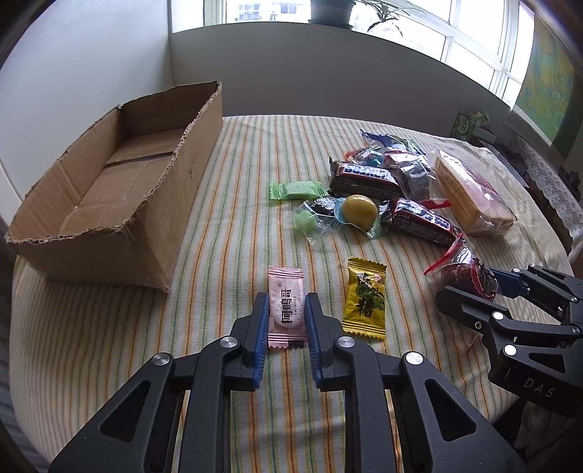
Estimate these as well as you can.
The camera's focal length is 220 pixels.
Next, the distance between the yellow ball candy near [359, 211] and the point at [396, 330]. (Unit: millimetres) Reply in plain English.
My estimate is 86 mm.
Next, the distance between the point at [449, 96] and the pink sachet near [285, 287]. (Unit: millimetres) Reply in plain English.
My estimate is 1004 mm.
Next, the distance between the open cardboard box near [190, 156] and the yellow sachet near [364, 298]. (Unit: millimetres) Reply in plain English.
My estimate is 146 mm.
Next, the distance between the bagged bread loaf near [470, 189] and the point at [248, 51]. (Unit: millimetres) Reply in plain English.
My estimate is 674 mm.
